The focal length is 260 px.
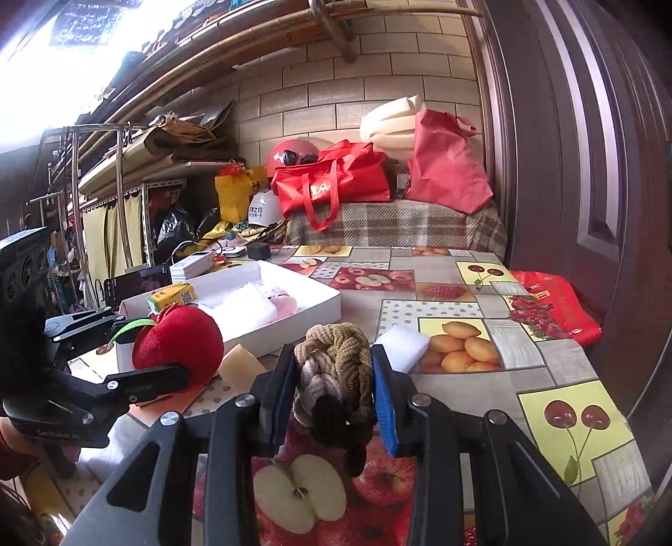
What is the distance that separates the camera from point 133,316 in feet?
1.183

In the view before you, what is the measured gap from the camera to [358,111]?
974 mm

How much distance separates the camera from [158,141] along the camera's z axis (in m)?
0.714

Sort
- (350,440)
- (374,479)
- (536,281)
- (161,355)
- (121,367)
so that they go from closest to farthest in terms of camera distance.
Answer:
(350,440)
(161,355)
(374,479)
(121,367)
(536,281)

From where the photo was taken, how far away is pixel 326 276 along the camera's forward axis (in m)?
0.539

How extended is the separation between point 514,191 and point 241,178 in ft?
3.433

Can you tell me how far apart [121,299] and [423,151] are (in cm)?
86.5

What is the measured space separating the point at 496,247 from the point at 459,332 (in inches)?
20.14

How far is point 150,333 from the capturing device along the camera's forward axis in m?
0.126

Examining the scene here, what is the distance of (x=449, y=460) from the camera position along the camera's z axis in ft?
0.167

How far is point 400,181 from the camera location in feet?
2.920

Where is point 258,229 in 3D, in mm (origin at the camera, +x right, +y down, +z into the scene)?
(-304, -228, 1010)

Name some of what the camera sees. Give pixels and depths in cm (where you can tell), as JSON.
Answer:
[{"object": "yellow foam block", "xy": [237, 366], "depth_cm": 20.4}, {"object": "white foam block", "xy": [403, 342], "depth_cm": 27.6}, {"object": "white box", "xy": [294, 311]}]

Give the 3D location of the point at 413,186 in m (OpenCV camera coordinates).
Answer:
(0.260, -0.316, 0.761)

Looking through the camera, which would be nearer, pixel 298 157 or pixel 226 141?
pixel 298 157

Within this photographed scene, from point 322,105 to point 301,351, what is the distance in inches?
49.00

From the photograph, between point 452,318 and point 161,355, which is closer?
point 161,355

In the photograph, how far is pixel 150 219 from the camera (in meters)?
1.016
